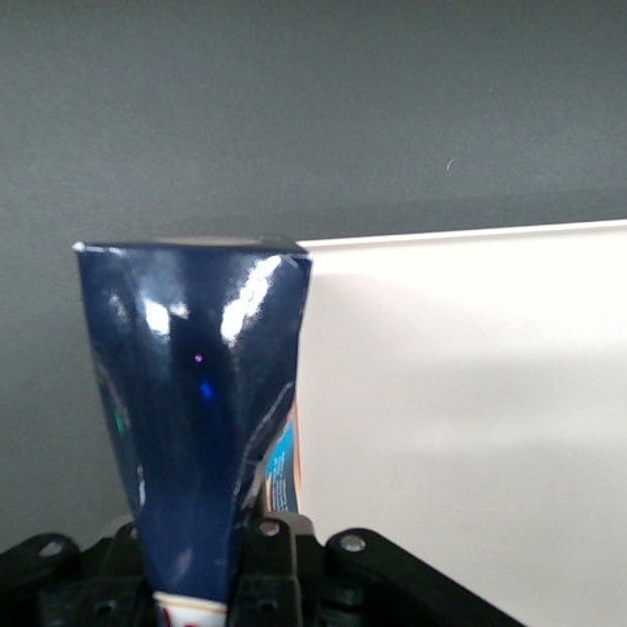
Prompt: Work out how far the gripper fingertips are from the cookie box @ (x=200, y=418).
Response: Approx. 0.082 m

